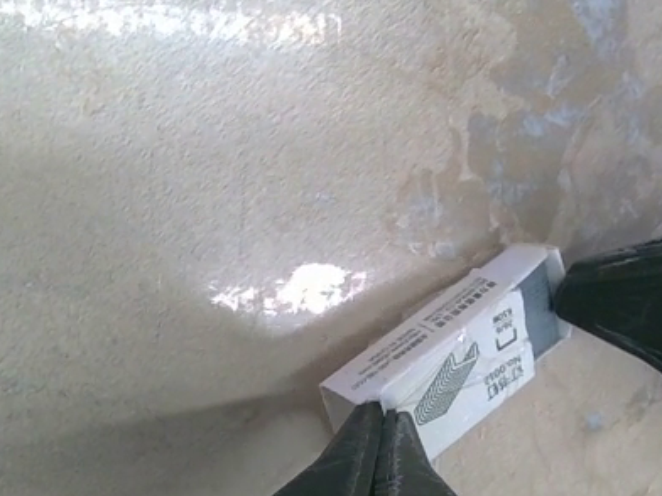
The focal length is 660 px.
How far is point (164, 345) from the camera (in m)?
0.14
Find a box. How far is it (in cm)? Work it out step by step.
Position in the image: (470, 348)
Edges: (421, 307), (496, 407)
Size in the image = sqrt((496 - 421)**2 + (407 - 307)**2) = 125 px
Actual size ~ 3.3 cm
Depth = focal length * actual size / size in the image = 660 * 3.3 / 125 = 17.4 cm
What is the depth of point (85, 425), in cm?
13.7
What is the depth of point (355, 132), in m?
0.15
